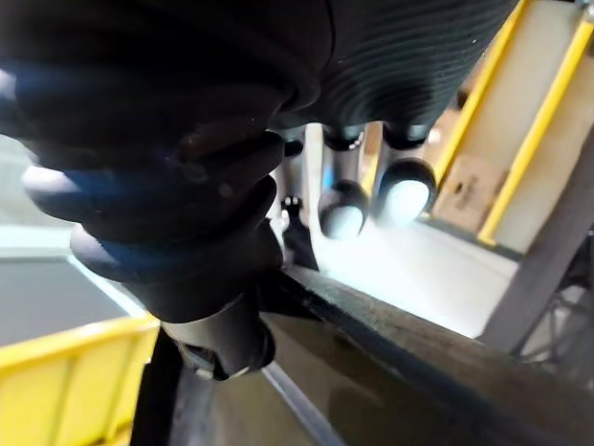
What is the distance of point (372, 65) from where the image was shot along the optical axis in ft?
0.256

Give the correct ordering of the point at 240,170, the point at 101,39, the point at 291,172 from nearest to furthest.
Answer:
the point at 101,39 < the point at 240,170 < the point at 291,172

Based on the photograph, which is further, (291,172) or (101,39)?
(291,172)

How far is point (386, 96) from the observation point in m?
0.094

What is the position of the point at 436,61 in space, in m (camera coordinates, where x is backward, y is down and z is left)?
(-0.082, -0.044, -0.038)

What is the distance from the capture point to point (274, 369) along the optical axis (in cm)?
8.3

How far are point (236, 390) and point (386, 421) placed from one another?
5.8 cm

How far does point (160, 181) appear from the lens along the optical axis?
2.17 inches

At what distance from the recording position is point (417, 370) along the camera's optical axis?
5.2 cm

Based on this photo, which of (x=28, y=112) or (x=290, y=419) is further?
(x=290, y=419)

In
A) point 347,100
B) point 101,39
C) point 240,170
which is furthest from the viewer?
point 347,100

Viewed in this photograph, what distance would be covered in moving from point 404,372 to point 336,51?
7.1 centimetres

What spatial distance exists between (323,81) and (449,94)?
5.1 cm

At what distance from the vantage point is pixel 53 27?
1.55 inches

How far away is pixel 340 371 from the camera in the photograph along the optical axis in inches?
2.60

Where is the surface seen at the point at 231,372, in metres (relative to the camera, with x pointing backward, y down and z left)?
(-0.090, 0.048, 0.021)

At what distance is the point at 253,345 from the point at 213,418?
59 mm

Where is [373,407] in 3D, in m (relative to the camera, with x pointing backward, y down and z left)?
(-0.060, 0.039, -0.016)

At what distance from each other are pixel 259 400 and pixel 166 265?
0.054 meters

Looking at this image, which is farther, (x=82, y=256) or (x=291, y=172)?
(x=291, y=172)

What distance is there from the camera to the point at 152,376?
0.143 meters

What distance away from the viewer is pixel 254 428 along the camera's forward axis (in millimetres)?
90
